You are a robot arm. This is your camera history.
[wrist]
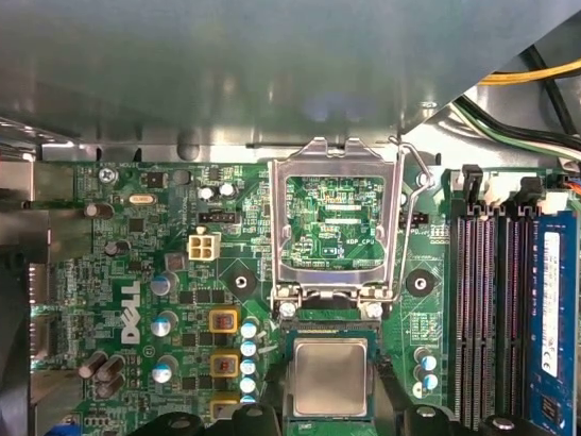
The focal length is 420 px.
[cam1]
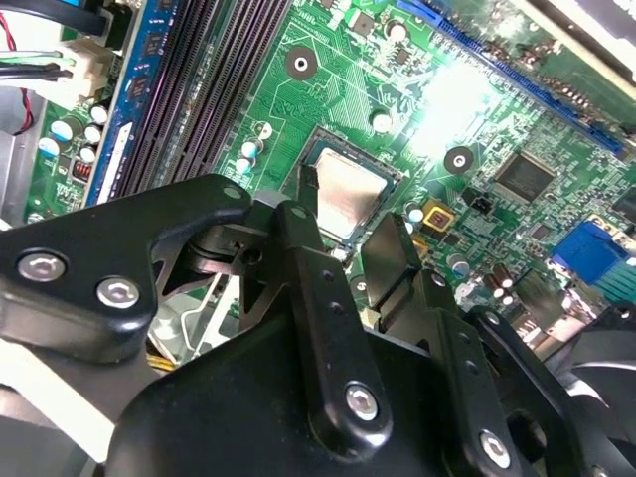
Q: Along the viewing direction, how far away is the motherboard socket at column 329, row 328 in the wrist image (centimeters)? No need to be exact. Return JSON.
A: {"result_cm": 17}
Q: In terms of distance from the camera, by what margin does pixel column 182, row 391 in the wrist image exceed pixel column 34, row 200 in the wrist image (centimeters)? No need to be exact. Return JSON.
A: {"result_cm": 3}
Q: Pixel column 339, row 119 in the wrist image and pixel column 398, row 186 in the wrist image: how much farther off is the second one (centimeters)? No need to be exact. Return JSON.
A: {"result_cm": 2}
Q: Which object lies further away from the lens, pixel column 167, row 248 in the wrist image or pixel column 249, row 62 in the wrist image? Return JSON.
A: {"result": "pixel column 167, row 248 in the wrist image"}
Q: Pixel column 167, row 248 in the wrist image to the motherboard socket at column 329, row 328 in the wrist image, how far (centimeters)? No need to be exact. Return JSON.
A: {"result_cm": 8}
